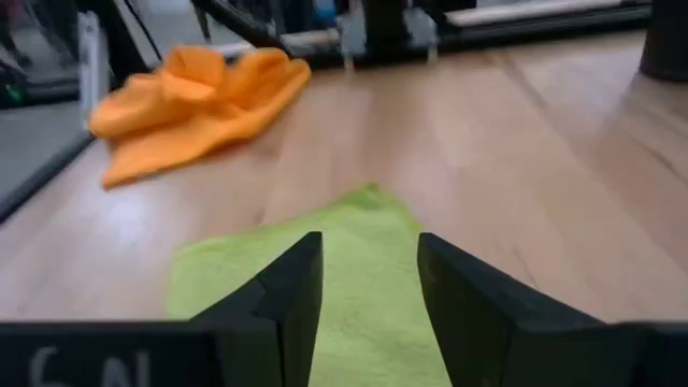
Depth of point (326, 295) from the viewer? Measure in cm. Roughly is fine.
It's about 19 cm away.
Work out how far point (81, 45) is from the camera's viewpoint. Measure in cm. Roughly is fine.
Around 43 cm.
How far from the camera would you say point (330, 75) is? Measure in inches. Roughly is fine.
Estimated at 18 in.
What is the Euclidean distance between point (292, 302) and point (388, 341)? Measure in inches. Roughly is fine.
Straight line: 5 in.
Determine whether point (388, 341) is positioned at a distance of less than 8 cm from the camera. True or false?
False.
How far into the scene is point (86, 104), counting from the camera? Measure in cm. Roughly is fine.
Close to 42 cm.
